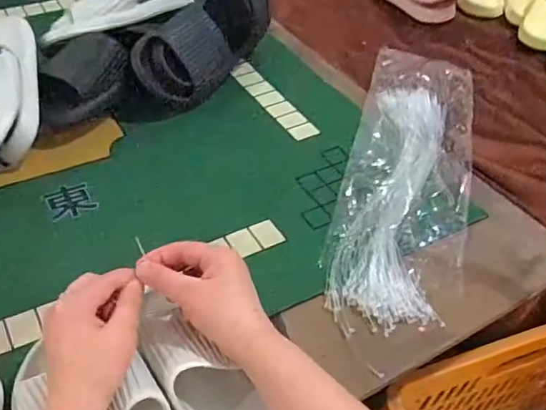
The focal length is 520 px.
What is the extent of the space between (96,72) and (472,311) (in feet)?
1.886

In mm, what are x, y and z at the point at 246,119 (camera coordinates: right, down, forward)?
(-40, -122, 788)

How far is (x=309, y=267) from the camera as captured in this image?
22.93 inches

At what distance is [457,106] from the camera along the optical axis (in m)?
0.825

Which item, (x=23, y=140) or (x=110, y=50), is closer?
(x=23, y=140)

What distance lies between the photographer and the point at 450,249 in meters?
0.600

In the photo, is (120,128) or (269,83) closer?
(120,128)

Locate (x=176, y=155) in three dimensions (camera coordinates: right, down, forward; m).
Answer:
(-0.135, -0.066, 0.738)

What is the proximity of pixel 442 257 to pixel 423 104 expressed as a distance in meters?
0.297

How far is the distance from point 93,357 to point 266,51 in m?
0.678

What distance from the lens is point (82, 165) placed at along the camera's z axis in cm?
70.8

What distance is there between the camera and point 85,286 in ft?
1.380

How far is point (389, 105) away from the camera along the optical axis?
31.53 inches

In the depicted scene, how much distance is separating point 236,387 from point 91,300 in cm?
14.7

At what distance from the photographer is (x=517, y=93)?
0.936 metres

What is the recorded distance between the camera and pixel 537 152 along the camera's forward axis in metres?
0.735

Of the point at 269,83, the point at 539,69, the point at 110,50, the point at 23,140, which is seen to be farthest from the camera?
the point at 539,69

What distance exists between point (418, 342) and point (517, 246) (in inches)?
7.42

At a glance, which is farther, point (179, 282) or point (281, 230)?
point (281, 230)

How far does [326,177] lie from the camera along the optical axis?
2.284 feet

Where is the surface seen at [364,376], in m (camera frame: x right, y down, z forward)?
(0.088, 0.165, 0.486)

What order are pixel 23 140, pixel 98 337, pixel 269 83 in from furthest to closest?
pixel 269 83 → pixel 23 140 → pixel 98 337

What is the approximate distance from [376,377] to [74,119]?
532 millimetres
